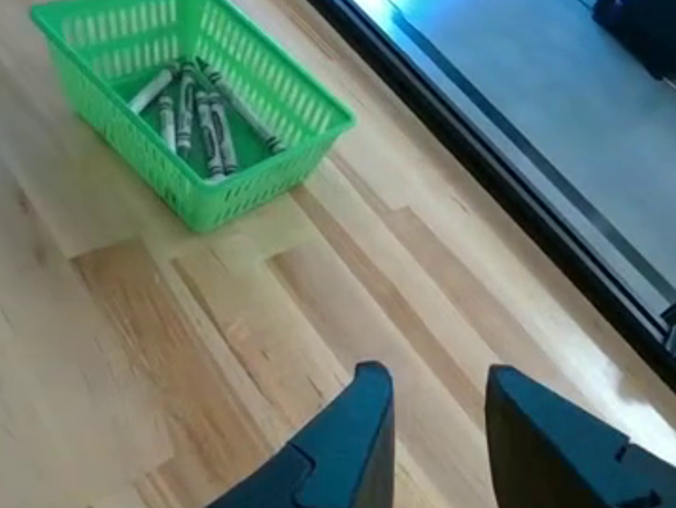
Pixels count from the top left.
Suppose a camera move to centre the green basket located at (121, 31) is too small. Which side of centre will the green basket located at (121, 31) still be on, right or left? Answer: Left
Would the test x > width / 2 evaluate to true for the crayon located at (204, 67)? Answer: No
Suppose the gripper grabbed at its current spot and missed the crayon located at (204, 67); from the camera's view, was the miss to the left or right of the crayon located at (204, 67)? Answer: Right
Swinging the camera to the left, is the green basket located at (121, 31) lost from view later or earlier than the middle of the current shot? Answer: Later
